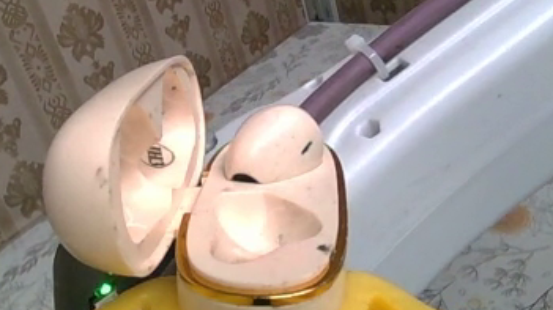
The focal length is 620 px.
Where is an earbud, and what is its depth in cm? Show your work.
Pixel: (278, 143)
Endpoints: (229, 144), (323, 144)
Span in pixels = 323 - 229 = 94 px
Physical span ≈ 1.5 cm
Distance from the camera = focal length * physical span / span in pixels = 620 * 1.5 / 94 = 9.9 cm
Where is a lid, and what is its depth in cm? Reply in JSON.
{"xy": [134, 189], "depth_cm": 8.8}
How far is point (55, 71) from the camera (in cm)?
73.4
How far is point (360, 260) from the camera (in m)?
0.152
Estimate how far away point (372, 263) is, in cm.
15.4
